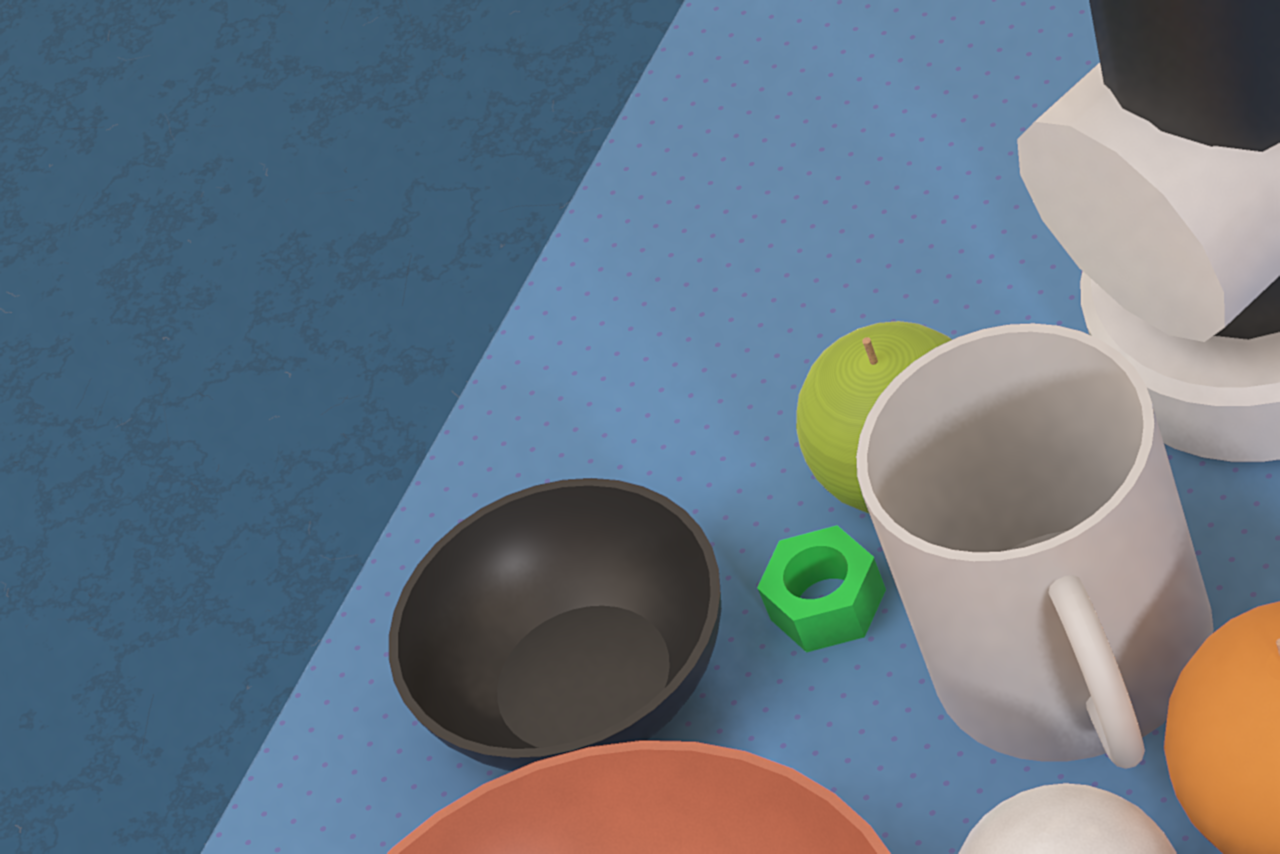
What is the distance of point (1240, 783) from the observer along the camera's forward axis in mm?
1207

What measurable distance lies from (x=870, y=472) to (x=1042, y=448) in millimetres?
77

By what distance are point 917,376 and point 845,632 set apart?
102 mm

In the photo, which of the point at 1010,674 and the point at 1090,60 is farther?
the point at 1090,60

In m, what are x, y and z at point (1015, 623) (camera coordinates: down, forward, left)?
(0.056, 1.250, -0.106)

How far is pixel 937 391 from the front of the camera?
129.1 centimetres

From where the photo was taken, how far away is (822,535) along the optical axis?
135.7 cm

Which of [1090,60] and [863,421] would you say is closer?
[863,421]

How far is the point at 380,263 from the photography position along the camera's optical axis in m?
2.595

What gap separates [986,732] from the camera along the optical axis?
4.279 feet

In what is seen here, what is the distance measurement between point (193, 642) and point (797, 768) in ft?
3.806

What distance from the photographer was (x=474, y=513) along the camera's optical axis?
1374 mm

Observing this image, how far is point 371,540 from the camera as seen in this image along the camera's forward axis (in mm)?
2460

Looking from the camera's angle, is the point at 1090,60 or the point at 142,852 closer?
the point at 1090,60

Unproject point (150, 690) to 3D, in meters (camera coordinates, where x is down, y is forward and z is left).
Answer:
(0.145, 2.434, 0.270)

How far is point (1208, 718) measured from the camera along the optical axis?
3.987 ft

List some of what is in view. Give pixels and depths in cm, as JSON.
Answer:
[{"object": "bowl", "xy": [557, 622], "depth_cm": 138.1}]

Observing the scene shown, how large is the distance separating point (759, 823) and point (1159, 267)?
0.202 metres
